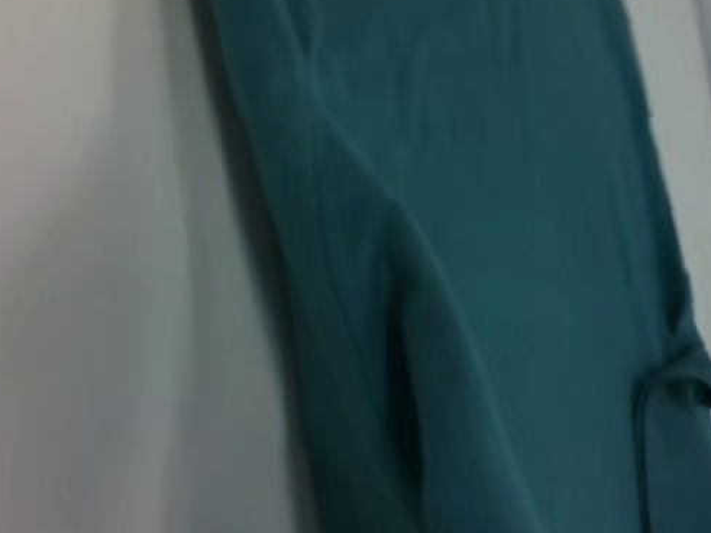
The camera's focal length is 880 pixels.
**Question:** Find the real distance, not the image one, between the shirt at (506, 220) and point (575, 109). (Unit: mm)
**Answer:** About 161 mm

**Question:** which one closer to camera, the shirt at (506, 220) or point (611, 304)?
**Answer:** The shirt at (506, 220)

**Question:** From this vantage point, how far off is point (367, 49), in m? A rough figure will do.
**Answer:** About 0.34 m

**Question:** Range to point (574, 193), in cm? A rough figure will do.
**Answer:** About 51 cm

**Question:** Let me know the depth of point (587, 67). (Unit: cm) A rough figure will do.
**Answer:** About 59 cm

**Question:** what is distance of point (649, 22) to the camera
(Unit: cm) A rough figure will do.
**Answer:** About 83 cm

